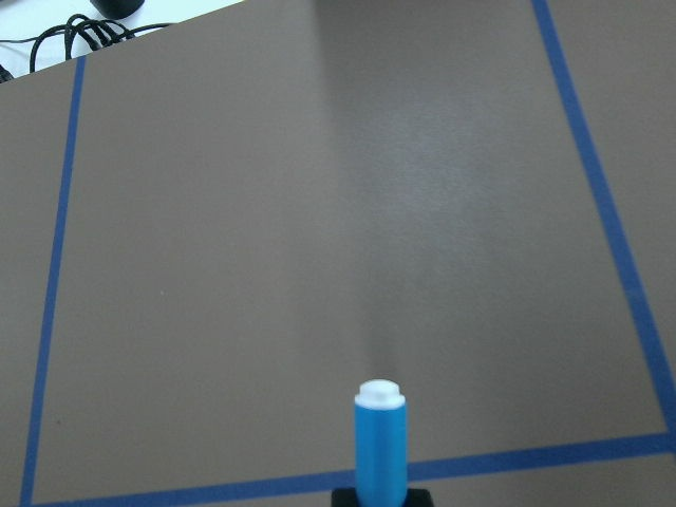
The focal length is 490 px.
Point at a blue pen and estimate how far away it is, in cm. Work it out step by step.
Position in the image: (378, 401)
Edges: (356, 443), (406, 442)
Size in the image = √((406 - 356)² + (443 - 442)²) = 50 px
True size ≈ 1.5 cm
Depth = focal length × true size / size in the image = 490 × 1.5 / 50 = 14.7 cm
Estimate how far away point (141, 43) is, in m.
0.459
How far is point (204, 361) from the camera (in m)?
0.332
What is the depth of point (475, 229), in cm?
31.5
